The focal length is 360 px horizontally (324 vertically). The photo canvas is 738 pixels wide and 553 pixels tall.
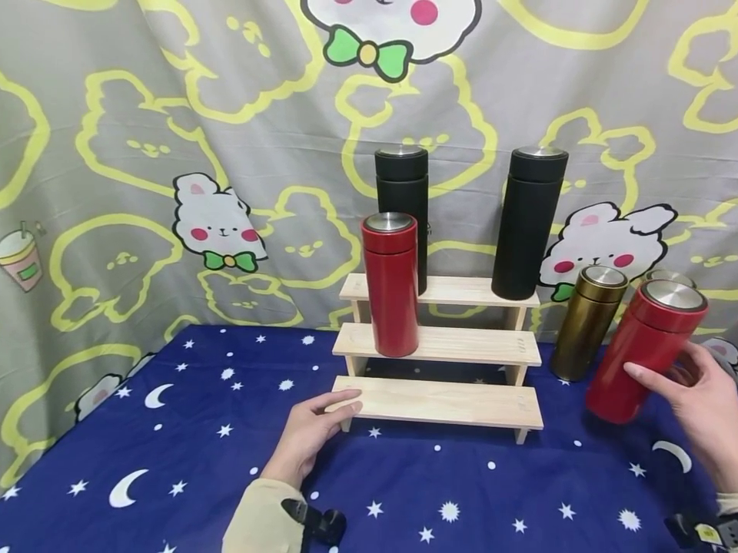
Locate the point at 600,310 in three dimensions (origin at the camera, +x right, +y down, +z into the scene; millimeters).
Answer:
(333, 54, 479)

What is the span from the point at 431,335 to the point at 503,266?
0.165 m

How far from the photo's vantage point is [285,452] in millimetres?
425

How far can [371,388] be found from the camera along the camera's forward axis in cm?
53.0

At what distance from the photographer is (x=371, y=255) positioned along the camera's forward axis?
0.419m

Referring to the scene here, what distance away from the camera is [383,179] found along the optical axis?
442mm

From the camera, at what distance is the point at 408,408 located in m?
0.490

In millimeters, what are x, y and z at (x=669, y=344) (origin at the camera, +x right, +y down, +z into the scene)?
(318, 80, 342)

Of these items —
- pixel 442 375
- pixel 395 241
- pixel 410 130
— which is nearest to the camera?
pixel 395 241

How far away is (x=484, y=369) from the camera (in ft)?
1.966

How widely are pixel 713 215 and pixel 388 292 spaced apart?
1.550 ft

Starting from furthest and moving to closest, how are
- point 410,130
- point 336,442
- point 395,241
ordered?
1. point 336,442
2. point 410,130
3. point 395,241

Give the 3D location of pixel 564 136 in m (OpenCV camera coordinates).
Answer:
(0.245, -0.196, 0.422)

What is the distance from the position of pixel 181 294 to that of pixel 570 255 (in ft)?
2.280

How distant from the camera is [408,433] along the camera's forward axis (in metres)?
0.509

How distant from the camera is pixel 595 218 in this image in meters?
0.484

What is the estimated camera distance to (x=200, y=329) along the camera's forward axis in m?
0.741

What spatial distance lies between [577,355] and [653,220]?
254 mm

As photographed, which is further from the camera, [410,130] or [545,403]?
[545,403]

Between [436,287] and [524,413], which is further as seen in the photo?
[436,287]

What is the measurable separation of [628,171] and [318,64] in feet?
1.398

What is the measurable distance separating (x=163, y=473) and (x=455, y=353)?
1.391 ft

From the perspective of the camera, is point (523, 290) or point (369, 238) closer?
point (369, 238)
